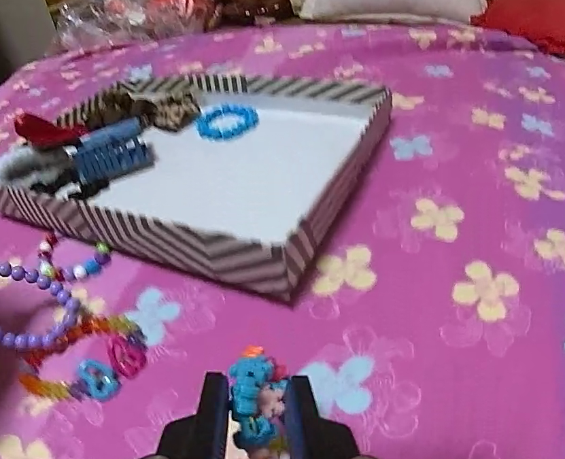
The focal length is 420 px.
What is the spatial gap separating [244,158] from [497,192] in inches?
7.92

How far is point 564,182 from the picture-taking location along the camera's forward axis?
27.8cm

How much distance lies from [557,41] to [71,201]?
0.711 m

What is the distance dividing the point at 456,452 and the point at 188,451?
0.127 m

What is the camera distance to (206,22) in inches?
35.19

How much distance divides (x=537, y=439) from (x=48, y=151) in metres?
0.429

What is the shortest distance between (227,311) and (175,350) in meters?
0.036

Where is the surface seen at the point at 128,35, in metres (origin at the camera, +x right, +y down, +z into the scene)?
(-0.355, -0.479, 0.878)

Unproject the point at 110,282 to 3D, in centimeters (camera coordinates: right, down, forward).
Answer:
(-11.3, 3.3, 25.6)

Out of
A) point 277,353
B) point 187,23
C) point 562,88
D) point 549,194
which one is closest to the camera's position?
point 277,353

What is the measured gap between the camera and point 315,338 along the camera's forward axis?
0.673ft

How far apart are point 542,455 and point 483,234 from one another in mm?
144

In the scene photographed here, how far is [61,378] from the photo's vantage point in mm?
201

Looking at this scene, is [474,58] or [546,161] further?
[474,58]

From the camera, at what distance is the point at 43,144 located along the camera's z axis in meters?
0.323

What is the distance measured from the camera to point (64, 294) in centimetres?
23.8

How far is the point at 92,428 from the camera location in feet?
0.579

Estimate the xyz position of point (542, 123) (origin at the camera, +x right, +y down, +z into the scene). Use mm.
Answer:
(262, -114, 351)

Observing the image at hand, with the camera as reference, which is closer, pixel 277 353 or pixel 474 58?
pixel 277 353

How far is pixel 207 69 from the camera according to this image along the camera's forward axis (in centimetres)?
56.3

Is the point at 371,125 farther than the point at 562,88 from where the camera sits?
No

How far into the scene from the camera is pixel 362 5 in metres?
0.801

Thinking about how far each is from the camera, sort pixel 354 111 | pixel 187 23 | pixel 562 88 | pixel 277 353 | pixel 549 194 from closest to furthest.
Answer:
pixel 277 353 < pixel 549 194 < pixel 354 111 < pixel 562 88 < pixel 187 23
